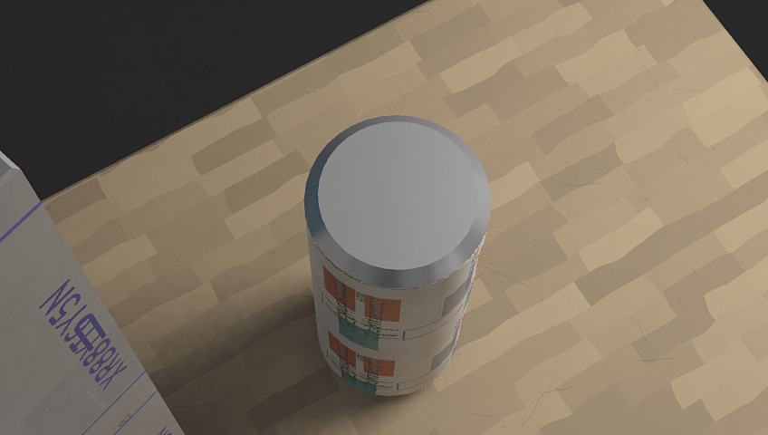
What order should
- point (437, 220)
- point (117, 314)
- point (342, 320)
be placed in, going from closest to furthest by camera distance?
point (437, 220) < point (342, 320) < point (117, 314)

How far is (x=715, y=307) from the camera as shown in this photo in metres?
0.484

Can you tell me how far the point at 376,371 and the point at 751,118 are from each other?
19.6 cm

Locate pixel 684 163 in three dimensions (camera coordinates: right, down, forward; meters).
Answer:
(0.120, -0.022, 0.506)

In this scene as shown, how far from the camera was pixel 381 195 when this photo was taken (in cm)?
35.3

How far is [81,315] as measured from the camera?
0.234 metres

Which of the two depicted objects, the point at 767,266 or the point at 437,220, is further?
the point at 767,266

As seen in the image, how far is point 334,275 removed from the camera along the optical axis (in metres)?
0.358

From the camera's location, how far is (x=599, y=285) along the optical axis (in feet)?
1.595

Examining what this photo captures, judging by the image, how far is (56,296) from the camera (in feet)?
0.719

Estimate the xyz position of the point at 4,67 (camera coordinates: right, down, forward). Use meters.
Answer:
(-0.392, -0.155, 1.304)

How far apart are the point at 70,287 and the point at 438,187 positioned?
0.499 feet

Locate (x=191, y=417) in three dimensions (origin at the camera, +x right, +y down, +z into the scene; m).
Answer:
(-0.071, 0.074, 0.464)

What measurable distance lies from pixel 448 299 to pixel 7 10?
3.511 feet

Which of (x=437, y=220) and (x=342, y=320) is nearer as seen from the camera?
(x=437, y=220)

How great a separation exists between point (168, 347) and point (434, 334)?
0.122 meters

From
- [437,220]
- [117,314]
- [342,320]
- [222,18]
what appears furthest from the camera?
[222,18]

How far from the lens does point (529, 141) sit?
0.508 metres

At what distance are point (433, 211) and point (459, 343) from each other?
13.5cm

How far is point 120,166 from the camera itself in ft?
1.643

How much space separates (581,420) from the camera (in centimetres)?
46.7

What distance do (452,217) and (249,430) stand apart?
0.501 feet

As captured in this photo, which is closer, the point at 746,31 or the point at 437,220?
the point at 437,220
